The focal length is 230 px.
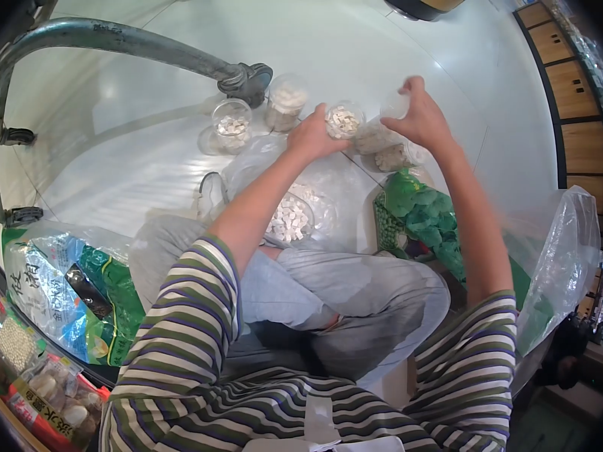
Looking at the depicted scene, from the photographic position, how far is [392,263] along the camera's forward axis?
1.418 feet

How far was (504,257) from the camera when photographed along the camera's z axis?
0.714ft

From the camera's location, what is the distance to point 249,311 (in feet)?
1.188

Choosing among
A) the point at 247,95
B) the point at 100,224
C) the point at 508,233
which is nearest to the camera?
the point at 508,233

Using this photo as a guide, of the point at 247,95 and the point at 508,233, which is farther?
the point at 247,95

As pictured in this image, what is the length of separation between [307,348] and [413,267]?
0.930 feet

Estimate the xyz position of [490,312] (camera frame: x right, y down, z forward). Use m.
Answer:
(0.234, 0.105, 0.199)

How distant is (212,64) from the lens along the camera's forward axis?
0.904 feet

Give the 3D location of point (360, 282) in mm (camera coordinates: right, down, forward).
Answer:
(109, 105, 411)

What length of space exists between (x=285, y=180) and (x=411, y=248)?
1.077 ft

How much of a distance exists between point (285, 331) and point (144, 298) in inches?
12.69

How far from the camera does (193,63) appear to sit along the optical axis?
0.823 ft

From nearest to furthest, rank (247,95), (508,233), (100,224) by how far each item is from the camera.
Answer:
1. (508,233)
2. (247,95)
3. (100,224)

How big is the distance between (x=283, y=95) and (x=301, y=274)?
0.353 meters

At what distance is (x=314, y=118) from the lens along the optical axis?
1.342 ft

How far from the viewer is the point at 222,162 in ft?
1.632

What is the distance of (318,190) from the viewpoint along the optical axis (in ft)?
1.739

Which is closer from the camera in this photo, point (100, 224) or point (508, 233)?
point (508, 233)

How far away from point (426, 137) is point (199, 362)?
1.323 ft

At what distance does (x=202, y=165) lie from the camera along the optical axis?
19.22 inches

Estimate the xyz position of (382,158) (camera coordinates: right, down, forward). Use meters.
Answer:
(0.200, -0.169, 0.534)

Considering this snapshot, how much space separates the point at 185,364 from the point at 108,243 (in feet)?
1.427
